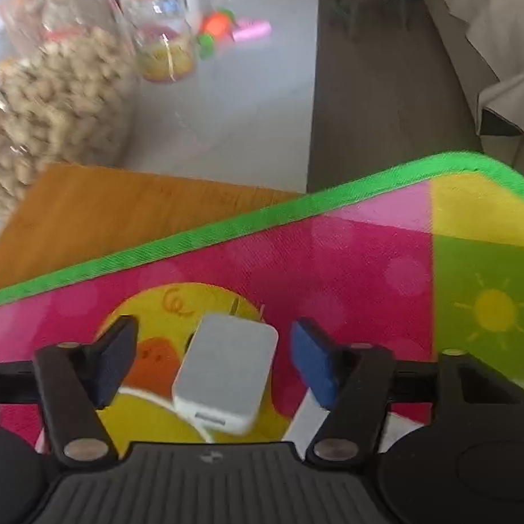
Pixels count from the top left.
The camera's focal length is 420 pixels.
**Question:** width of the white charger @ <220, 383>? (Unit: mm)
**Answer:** 33 millimeters.

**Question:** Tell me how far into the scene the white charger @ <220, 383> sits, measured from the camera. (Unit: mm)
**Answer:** 152 millimeters.

